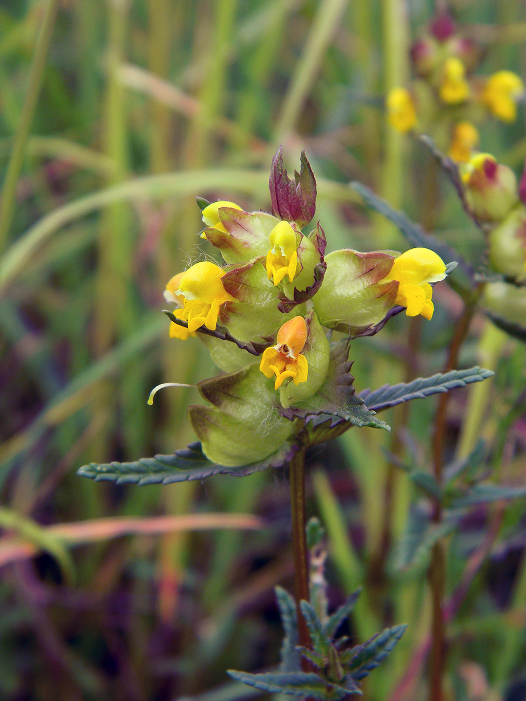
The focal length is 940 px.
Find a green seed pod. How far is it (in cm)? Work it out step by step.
Position in the image: (240, 418)
Opposite edges: (224, 376), (254, 461)
Span in the image = √((254 - 224)² + (461 - 376)²) = 90 px
Physical span ≈ 1.1 cm
Depth = focal length × physical span / span in the image = 940 × 1.1 / 90 = 11.5 cm
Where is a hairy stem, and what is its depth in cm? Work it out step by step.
Position in the image: (299, 537)
Opposite edges: (297, 450), (304, 646)
Span in the image = √((304 - 297)² + (646 - 450)²) = 196 px
Physical span ≈ 2.5 cm
Depth = focal length × physical span / span in the image = 940 × 2.5 / 196 = 12.0 cm
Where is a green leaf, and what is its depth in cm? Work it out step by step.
Position in the image: (176, 468)
Opposite edges: (79, 474), (285, 460)
Span in the image = √((285 - 79)² + (474 - 460)²) = 206 px
Physical span ≈ 2.5 cm
Depth = focal length × physical span / span in the image = 940 × 2.5 / 206 = 11.4 cm
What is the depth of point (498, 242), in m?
0.15
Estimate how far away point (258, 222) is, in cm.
11.9
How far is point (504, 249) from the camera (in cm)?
14.5
